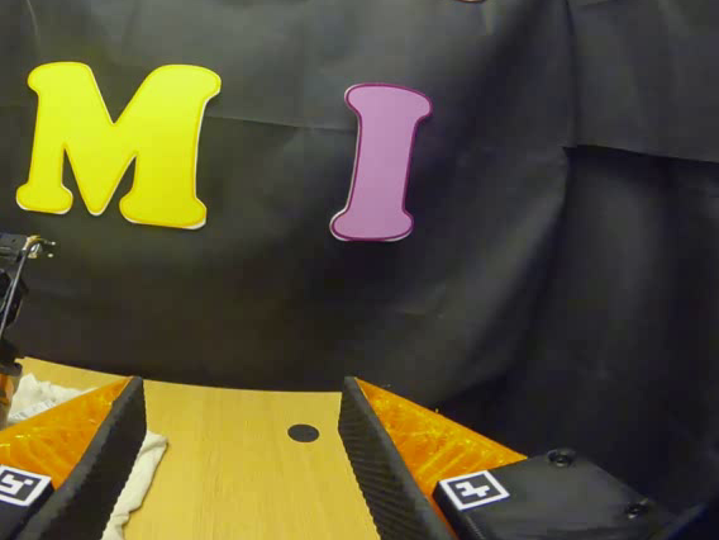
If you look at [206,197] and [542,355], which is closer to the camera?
[206,197]

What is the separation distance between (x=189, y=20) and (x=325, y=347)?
0.766 metres

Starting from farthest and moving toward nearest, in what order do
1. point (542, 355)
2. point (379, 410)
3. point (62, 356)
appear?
point (542, 355) > point (62, 356) > point (379, 410)

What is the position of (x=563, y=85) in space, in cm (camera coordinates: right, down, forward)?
(49.8, -42.9, 74.6)

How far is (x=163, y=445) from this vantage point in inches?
20.54

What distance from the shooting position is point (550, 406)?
71.5cm

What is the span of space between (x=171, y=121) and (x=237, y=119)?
0.117m

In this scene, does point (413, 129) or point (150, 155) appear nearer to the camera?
point (150, 155)

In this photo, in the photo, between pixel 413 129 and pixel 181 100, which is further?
pixel 413 129

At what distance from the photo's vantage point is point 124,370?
2.247 feet

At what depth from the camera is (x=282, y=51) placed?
61.8 centimetres

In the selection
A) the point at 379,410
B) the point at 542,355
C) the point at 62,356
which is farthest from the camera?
the point at 542,355

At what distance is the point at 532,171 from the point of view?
77.9 cm

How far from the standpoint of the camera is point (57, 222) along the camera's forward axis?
0.568 metres

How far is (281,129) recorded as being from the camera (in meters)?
0.648

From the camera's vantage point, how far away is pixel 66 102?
51.5cm

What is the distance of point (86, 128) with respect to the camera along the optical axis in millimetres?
543

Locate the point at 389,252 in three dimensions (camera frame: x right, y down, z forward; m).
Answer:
(0.057, -0.035, 0.763)

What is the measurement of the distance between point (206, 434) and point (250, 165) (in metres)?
0.531

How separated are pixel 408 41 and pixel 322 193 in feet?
1.254

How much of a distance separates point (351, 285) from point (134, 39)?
26.34 inches

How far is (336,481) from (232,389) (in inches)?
12.42

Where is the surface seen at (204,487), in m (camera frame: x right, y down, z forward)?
(-0.189, 0.362, 0.472)
